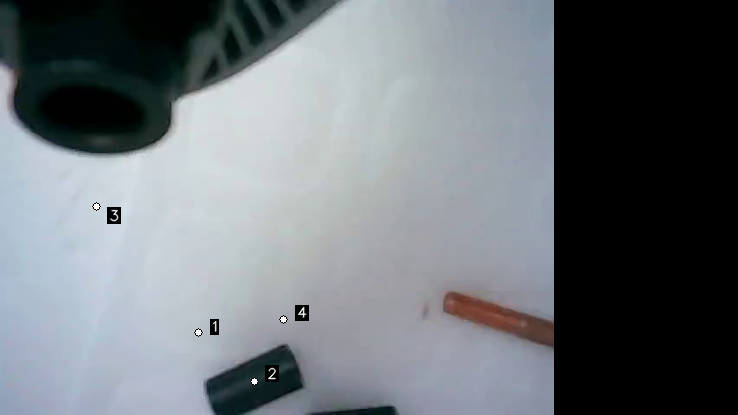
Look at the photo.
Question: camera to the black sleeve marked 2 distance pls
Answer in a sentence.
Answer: It's about 28 cm away.

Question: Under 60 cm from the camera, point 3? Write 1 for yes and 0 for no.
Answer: 1

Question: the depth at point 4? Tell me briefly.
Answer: Estimated at 31 cm.

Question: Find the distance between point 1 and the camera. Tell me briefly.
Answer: Close to 30 cm.

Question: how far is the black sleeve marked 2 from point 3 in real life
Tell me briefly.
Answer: Roughly 18 cm.

